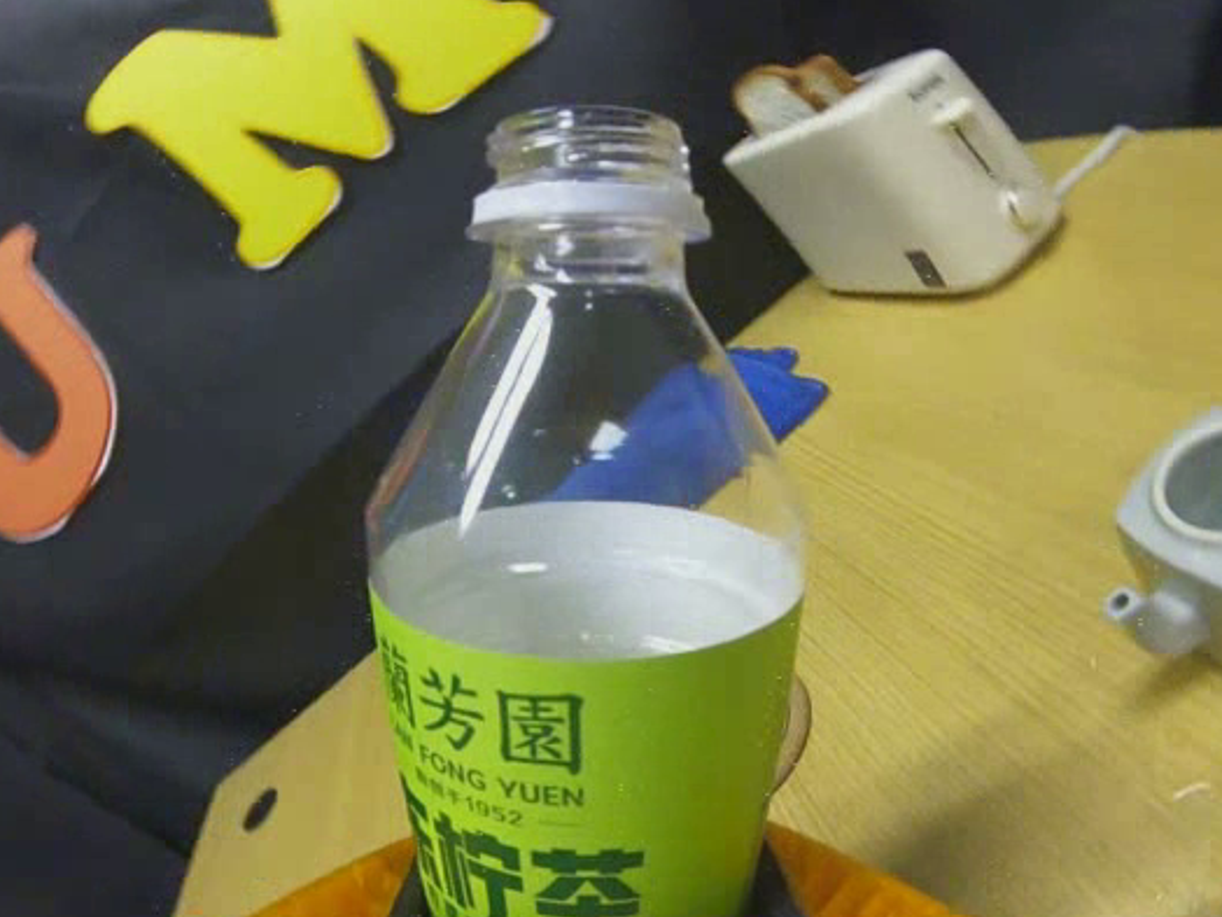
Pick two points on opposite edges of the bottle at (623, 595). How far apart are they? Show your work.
True size ≈ 5.4 cm
Edges: (373, 607), (801, 587)
Apparent size = √((801 − 373)² + (607 − 587)²) = 428 px
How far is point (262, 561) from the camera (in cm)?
62.0
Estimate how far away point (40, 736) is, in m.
0.654
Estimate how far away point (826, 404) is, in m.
0.454
